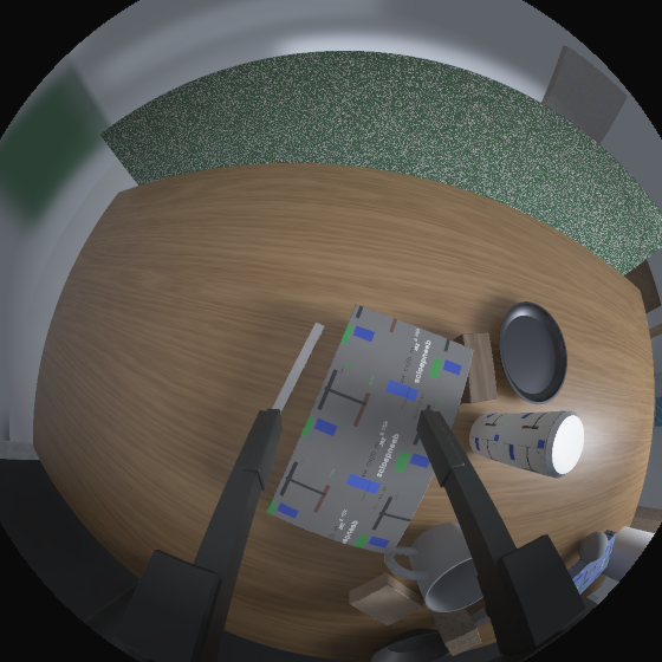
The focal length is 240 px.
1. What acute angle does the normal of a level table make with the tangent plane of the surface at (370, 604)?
90 deg.
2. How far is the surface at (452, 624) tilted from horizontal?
90 deg.
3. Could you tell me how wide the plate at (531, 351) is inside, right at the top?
5.3 in.
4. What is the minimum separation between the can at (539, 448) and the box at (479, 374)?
0.7 in.
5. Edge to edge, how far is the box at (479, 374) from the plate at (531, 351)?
0.8 in.
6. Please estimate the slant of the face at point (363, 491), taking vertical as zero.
90 deg.
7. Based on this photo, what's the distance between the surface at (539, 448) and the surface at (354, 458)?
6.0 in.
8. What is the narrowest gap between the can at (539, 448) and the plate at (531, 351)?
1.3 in.
